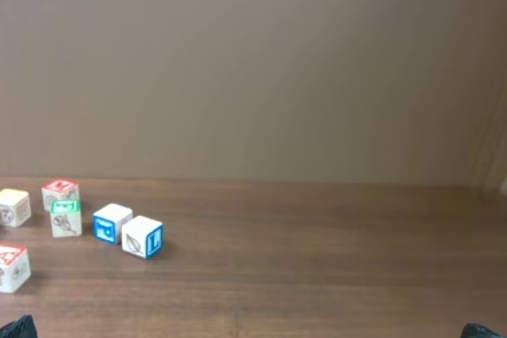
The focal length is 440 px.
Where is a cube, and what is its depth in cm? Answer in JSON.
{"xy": [4, 262], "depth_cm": 37.3}
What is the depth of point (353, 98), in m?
0.614
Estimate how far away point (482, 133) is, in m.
0.666
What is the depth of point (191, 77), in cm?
57.1
